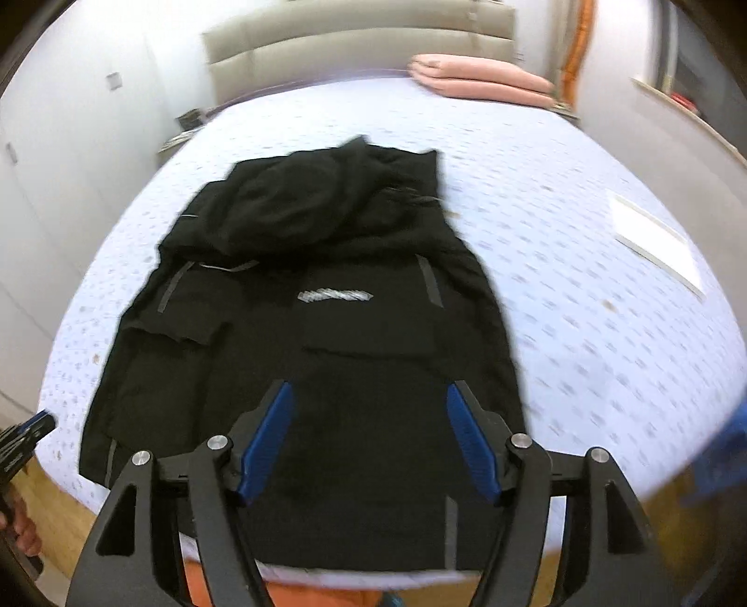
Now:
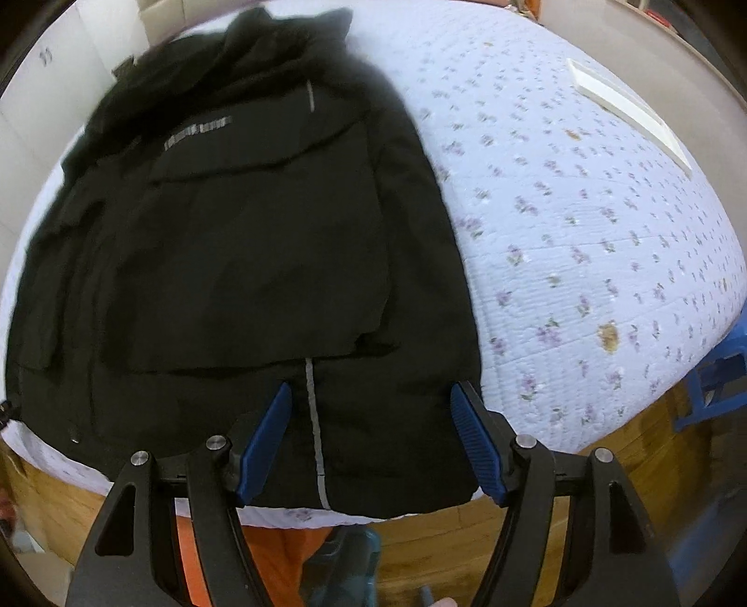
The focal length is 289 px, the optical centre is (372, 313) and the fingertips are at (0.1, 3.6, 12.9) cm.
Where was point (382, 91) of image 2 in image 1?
[480, 281]
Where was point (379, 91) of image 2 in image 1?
[478, 282]
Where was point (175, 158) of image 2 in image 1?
[322, 323]
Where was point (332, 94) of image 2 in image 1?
[446, 280]
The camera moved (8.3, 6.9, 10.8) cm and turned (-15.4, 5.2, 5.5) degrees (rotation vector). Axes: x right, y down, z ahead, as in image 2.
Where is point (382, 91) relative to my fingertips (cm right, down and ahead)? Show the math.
Match in image 1: (480, 281)
Lens distortion: too large to triangulate
Depth by eye ≈ 18.4 cm
Right of the camera ≈ 0.8 cm
Down from the camera ≈ -18.0 cm
Offset = (right, down, depth) − fingertips = (0.8, -18.0, 18.4) − (0.1, 3.6, 12.9) = (0.7, -21.6, 5.5) cm
Would the fingertips close on that exact spot? no
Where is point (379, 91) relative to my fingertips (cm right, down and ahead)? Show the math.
Match in image 1: (478, 282)
Lens distortion: too large to triangulate
Depth by eye ≈ 18.4 cm
Right of the camera ≈ 0.6 cm
Down from the camera ≈ -18.0 cm
Offset = (right, down, depth) − fingertips = (0.6, -18.0, 18.4) − (0.1, 3.6, 12.9) = (0.5, -21.6, 5.5) cm
Would the fingertips close on that exact spot? no
